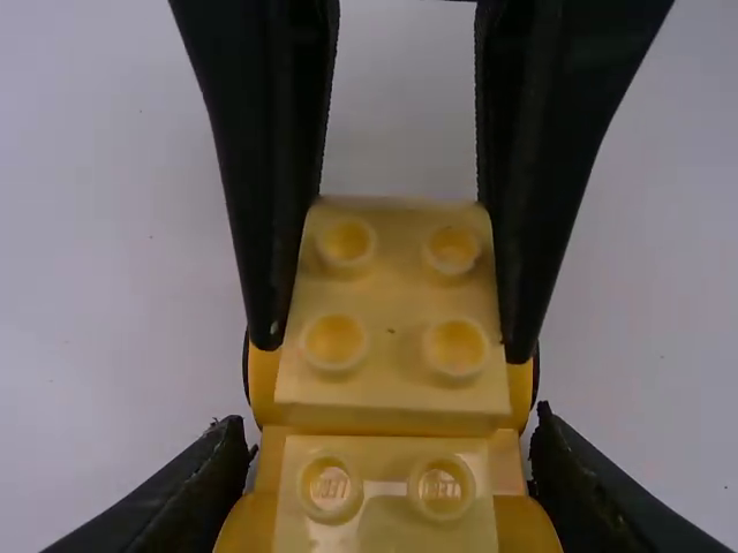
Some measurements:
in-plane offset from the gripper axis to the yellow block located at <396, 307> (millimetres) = right 2, then up 38
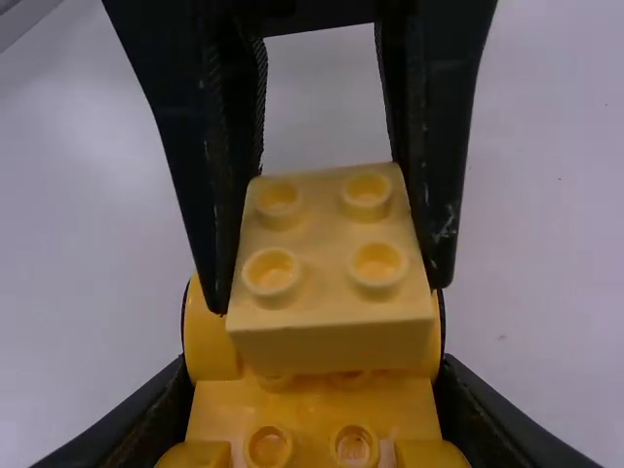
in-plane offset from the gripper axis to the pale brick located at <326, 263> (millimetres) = right 2, then up 39
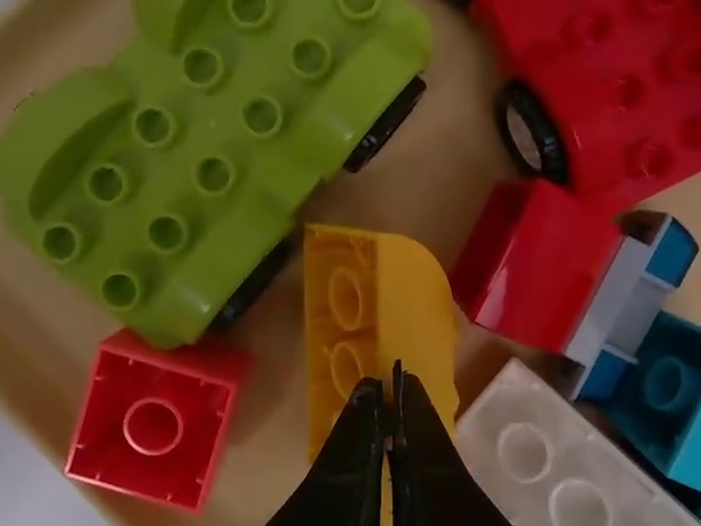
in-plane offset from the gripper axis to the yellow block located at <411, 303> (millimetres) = right 5, then up 16
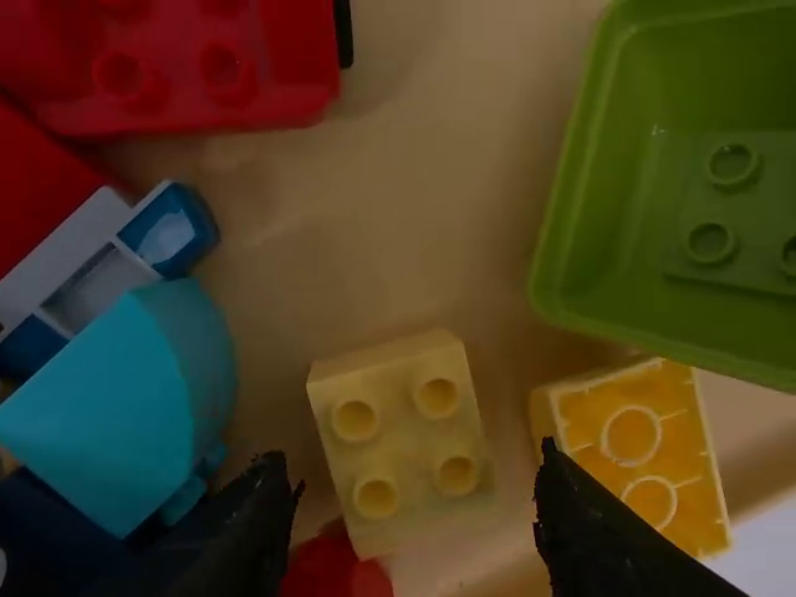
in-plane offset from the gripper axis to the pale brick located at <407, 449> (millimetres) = left 1, then up 2
